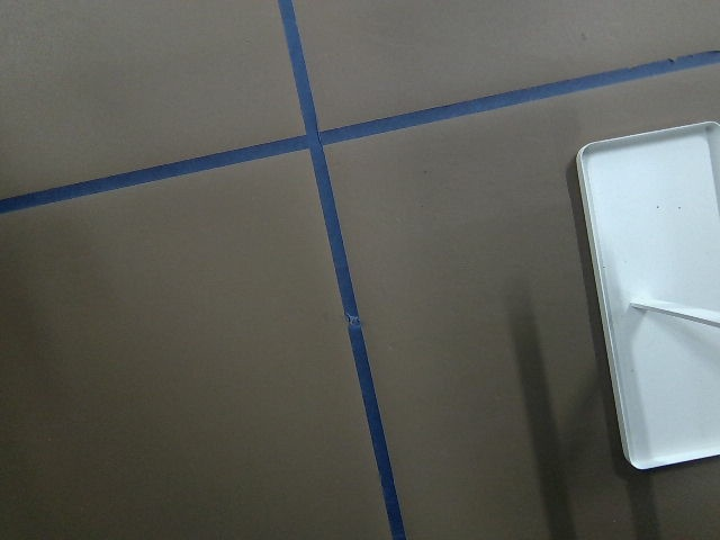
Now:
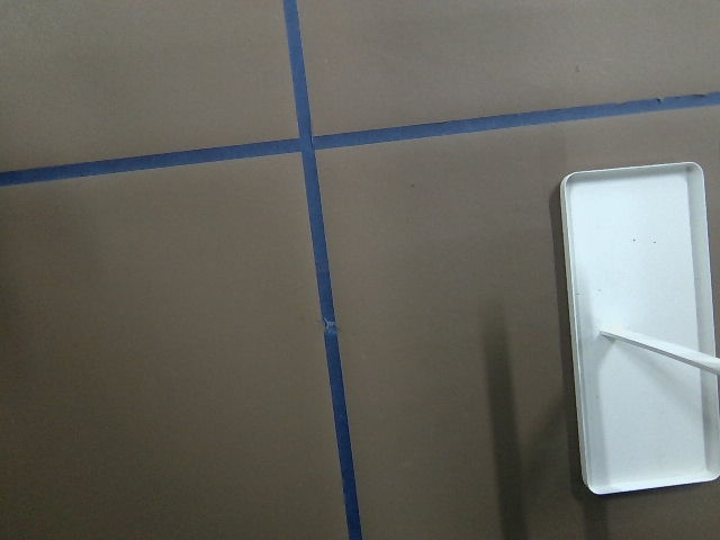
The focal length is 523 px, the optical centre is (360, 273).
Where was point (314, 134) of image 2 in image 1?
[321, 129]
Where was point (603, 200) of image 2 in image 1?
[622, 169]
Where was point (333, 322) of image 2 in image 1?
[356, 316]
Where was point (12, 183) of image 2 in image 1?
[28, 207]
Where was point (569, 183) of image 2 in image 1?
[586, 155]
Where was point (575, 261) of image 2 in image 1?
[598, 234]
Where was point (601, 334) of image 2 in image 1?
[631, 306]
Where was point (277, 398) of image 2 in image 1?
[307, 398]
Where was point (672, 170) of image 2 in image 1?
[691, 131]
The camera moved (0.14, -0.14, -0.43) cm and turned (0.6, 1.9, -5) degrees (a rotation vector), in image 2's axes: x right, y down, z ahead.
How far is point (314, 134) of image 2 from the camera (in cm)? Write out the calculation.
Same point in image 1: (321, 129)
Lens distortion: small
Corrected for the turn = (321, 129) rotated by (-0.6, -1.9, 5) degrees = (316, 131)
Parallax in y = 131 - 134 = -3 px, too small to triangulate
Depth by eye: about 38.4 cm
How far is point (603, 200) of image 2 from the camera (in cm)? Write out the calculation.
Same point in image 1: (622, 169)
Lens distortion: small
Corrected for the turn = (622, 169) rotated by (-0.6, -1.9, 5) degrees = (608, 198)
Parallax in x = 608 - 603 = 5 px, too small to triangulate
Depth by eye: about 39.3 cm
